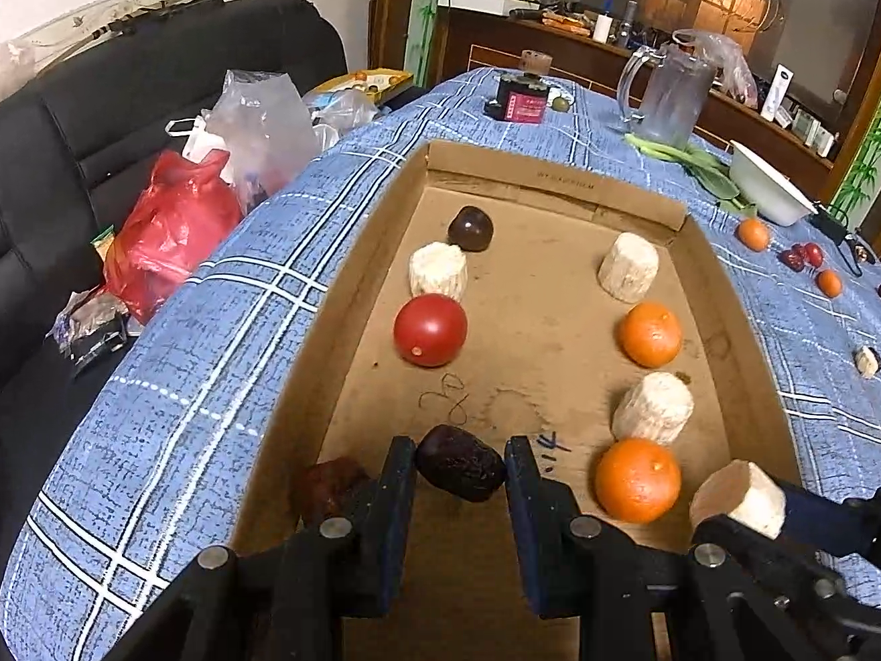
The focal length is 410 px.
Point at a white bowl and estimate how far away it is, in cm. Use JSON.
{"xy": [777, 199], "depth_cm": 36.4}
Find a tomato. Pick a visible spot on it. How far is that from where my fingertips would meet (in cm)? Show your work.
Where the fingertips would meet: at (460, 448), depth: about 13.1 cm
Tomato: at (431, 323), depth: about 16.3 cm
Ahead = object depth - fingertip depth = 16.3 - 13.1 = 3.2 cm
Right of the fingertips: about -1.2 cm
Down from the fingertips: about -4.2 cm
Distance = sqrt(ahead^2 + right^2 + down^2) = sqrt(3.2^2 + (-1.2)^2 + (-4.2)^2) = 5.4 cm
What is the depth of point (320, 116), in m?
0.792
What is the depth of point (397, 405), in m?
0.164
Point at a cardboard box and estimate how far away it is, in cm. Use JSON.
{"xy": [461, 653], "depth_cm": 10.5}
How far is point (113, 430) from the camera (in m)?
0.120
